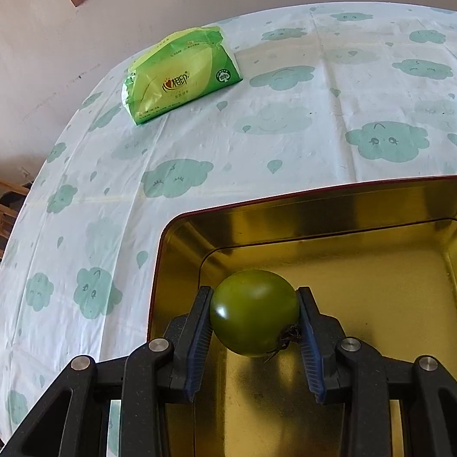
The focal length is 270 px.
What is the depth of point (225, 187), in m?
0.197
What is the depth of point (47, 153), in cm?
114.9
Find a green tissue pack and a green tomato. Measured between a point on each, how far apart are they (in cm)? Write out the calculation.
Green tissue pack: at (192, 63), depth ≈ 23.5 cm
Green tomato: at (252, 304), depth ≈ 9.6 cm
Gap across the image ≈ 20.8 cm
Depth gap = 23.5 − 9.6 = 13.9 cm
Distance = √(gap across the image² + depth gap²) = √(20.8² + 13.9²) = 25.0 cm
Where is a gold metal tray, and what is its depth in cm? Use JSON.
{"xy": [419, 267], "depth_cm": 13.0}
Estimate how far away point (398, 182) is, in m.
0.105
